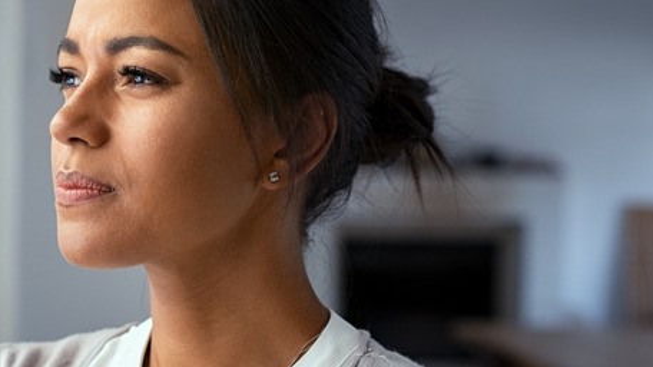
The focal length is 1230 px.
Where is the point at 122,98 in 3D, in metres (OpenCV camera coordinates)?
(-0.18, -0.07, 1.07)

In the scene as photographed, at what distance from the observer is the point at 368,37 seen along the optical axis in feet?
3.91

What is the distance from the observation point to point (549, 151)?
23.5ft

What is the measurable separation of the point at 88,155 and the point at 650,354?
357cm

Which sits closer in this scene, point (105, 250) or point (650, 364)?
point (105, 250)

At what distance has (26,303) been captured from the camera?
2.26m

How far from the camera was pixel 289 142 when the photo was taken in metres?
1.15

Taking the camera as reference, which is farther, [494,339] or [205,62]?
[494,339]

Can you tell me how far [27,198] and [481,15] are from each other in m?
5.06

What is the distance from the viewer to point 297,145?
1160 millimetres

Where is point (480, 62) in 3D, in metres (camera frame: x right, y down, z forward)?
(0.87, -0.68, 6.99)

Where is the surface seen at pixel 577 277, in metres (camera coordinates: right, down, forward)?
(1.47, 0.55, 7.21)

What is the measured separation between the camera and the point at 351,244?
6707 mm

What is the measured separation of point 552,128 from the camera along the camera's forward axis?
7.14 metres

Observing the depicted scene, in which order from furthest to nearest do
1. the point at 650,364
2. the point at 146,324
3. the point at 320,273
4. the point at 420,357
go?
the point at 420,357 → the point at 650,364 → the point at 320,273 → the point at 146,324

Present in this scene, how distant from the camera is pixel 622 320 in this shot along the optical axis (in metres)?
7.23

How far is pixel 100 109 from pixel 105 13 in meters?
0.09

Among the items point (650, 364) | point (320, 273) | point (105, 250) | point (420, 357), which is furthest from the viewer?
point (420, 357)

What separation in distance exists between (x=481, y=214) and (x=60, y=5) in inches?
195

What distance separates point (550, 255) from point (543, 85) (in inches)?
38.7

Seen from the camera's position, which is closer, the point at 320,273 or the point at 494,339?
the point at 320,273

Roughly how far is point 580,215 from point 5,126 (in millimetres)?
5372

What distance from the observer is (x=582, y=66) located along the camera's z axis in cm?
720
